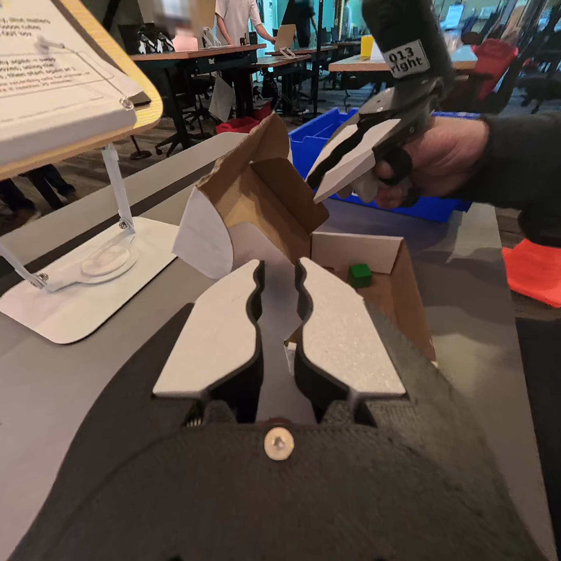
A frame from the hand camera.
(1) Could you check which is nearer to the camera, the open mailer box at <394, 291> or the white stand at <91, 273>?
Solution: the open mailer box
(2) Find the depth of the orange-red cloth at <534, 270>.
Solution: 112 centimeters
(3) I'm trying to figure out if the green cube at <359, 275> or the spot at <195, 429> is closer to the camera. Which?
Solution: the spot at <195, 429>
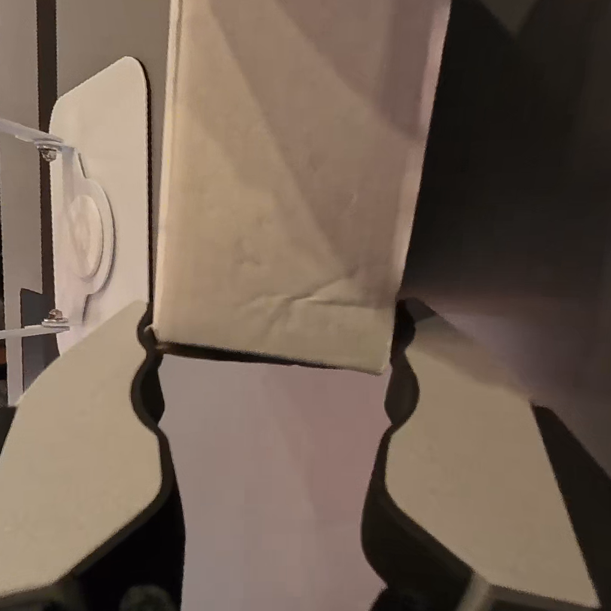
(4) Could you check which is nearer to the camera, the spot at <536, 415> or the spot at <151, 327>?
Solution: the spot at <536, 415>
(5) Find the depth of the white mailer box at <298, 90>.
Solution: 9 centimeters
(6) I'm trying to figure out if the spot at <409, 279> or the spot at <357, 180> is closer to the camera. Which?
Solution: the spot at <357, 180>
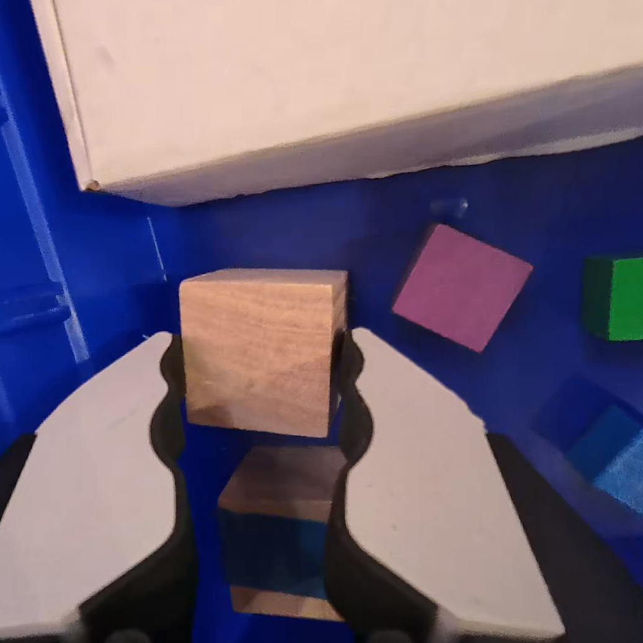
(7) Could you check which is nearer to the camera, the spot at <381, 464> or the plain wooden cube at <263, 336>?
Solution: the spot at <381, 464>
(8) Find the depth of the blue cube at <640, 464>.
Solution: 14 centimeters
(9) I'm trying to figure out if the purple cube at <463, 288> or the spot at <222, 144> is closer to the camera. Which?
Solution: the spot at <222, 144>
